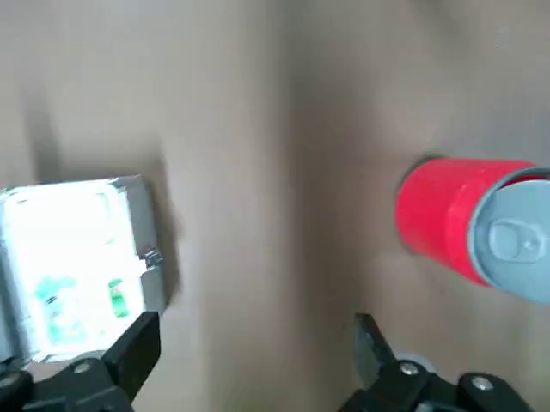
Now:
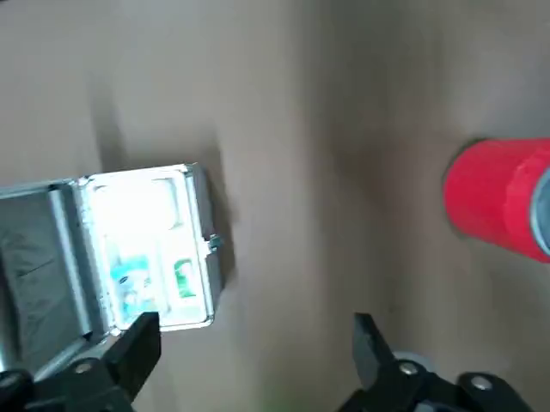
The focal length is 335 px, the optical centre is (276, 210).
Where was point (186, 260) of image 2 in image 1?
[120, 279]
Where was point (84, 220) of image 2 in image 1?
[2, 237]
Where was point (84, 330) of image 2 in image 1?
[4, 356]
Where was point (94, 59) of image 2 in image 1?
[26, 61]
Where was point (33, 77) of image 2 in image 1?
out of view
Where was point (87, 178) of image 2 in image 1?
[8, 191]
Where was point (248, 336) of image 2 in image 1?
[195, 355]
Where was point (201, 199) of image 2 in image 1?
[139, 214]
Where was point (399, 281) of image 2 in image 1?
[351, 299]
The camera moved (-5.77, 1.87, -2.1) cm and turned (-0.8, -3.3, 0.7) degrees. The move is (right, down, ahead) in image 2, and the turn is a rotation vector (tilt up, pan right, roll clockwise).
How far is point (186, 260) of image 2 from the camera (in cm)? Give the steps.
Same point in image 1: (120, 279)
Lens distortion: small
Corrected for the turn = (120, 279) rotated by (0.8, 3.3, -0.7) degrees = (144, 274)
Disparity in x = 144 - 186 = -42 px
Pixels from centre = 144 - 276 = -132 px
Depth = (focal length * move right - pixels from centre * move ahead) / disparity = (335 * (-5.77) - (-132) * (-2.1)) / (-42) = (-1932.95 - 277.2) / (-42) = -2210.15 / (-42) = 52.6 cm
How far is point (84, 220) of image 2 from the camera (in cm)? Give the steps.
Same point in image 1: (2, 237)
Lens distortion: small
Corrected for the turn = (2, 237) rotated by (0.8, 3.3, -0.7) degrees = (33, 234)
Disparity in x = 33 - 84 = -51 px
Pixels from centre = 33 - 276 = -243 px
Depth = (focal length * move right - pixels from centre * move ahead) / disparity = (335 * (-5.77) - (-243) * (-2.1)) / (-51) = (-1932.95 - 510.3) / (-51) = -2443.25 / (-51) = 47.9 cm
